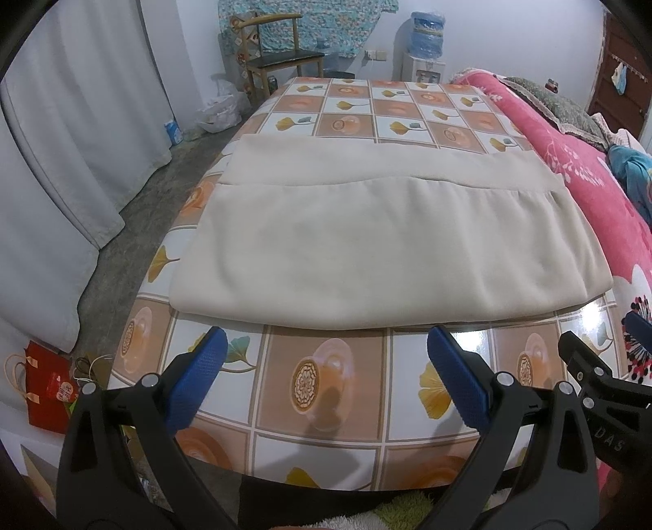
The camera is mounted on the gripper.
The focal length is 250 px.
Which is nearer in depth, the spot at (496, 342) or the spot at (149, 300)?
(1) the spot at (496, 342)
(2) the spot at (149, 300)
(1) the spot at (496, 342)
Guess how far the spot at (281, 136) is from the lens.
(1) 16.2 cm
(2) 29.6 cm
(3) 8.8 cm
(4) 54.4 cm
(2) 29.6 cm
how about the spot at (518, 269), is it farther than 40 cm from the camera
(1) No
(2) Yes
(1) No
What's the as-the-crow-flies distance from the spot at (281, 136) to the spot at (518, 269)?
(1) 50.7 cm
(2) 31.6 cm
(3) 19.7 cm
(2) 31.6 cm
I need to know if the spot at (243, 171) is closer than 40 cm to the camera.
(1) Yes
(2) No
(1) Yes
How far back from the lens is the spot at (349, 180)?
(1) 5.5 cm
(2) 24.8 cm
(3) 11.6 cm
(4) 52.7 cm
(2) 24.8 cm
